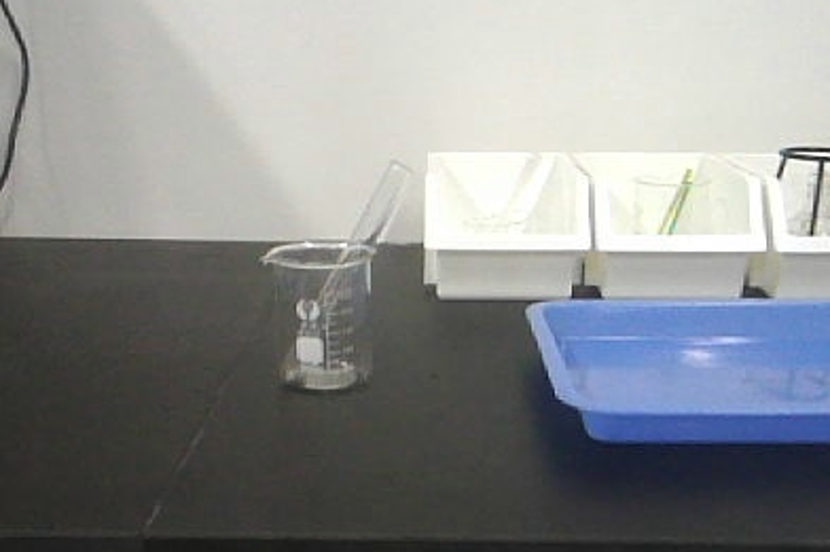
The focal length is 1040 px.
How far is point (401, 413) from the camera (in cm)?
72.7
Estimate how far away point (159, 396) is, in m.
0.758
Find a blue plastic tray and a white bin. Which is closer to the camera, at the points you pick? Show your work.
Blue plastic tray: pixel (740, 371), depth ≈ 80.3 cm
White bin: pixel (509, 212), depth ≈ 117.2 cm
Comparison: 80.3 < 117.2
Closer to the camera: blue plastic tray
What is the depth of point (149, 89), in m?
1.205
